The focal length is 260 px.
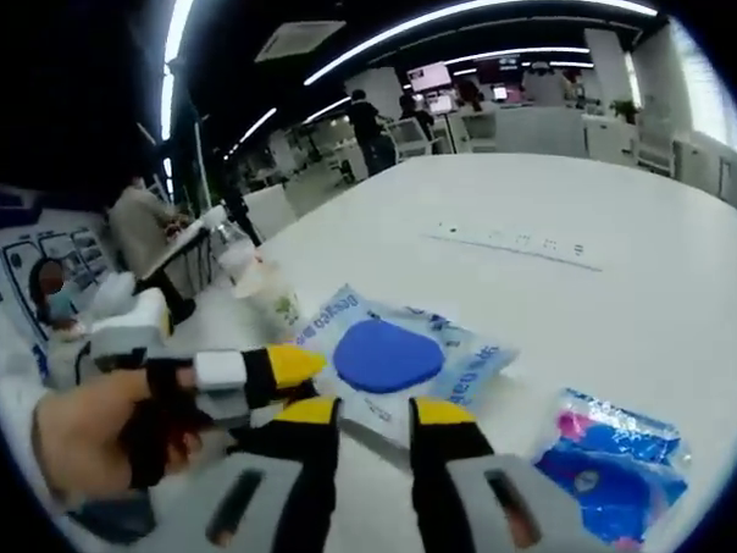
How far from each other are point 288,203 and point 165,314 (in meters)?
2.070

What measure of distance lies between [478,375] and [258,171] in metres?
5.914

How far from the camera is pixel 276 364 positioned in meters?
0.159

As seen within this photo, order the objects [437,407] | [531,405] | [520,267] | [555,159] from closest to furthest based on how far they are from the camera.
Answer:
[437,407]
[531,405]
[520,267]
[555,159]

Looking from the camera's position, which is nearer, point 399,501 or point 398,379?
point 399,501

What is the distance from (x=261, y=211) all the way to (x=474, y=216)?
1.863 meters

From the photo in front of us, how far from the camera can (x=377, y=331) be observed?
0.246m

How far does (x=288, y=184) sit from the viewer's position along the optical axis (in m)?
5.032

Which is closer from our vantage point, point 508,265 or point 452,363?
point 452,363

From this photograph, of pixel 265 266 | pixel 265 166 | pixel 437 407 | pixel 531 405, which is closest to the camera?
pixel 437 407

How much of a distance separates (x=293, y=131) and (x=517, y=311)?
5881 millimetres

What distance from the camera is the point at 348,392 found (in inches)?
7.84

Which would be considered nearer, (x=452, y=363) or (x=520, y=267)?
(x=452, y=363)

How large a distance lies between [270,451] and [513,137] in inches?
51.43

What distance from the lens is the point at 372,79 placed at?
430.1cm

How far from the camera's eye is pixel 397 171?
882 millimetres

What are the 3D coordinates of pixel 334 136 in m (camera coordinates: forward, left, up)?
(4.968, 0.741, 3.081)

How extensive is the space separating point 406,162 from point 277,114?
512.5 cm

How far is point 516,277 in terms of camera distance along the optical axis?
0.852ft

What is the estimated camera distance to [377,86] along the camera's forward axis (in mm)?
4384

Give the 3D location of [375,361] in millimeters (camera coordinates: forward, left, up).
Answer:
(213, -6, -74)

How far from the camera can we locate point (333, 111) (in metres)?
4.720

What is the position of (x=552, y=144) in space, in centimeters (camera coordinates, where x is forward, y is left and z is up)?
(78.0, -78.6, 58.0)
